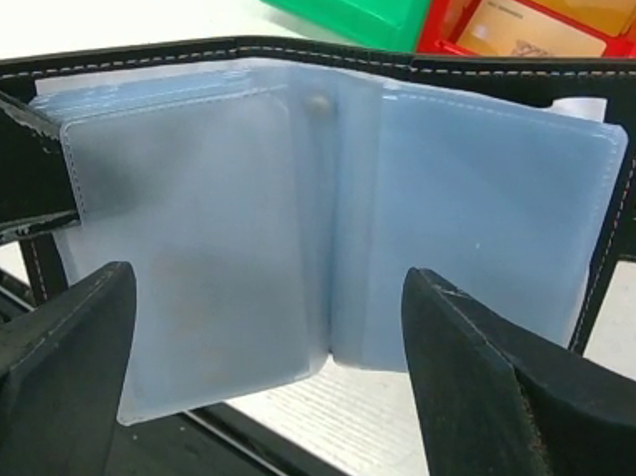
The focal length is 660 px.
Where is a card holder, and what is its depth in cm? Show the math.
Position in the image: (270, 197)
Edge pixels: (63, 263), (620, 162)
Size in pixels = sqrt((620 - 63)**2 + (263 - 162)**2) = 566 px
Real size ~ 12.7 cm
Depth = focal length * real size / size in pixels = 660 * 12.7 / 566 = 14.8 cm
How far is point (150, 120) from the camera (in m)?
0.146
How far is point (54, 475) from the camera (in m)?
0.096
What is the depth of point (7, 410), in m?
0.079
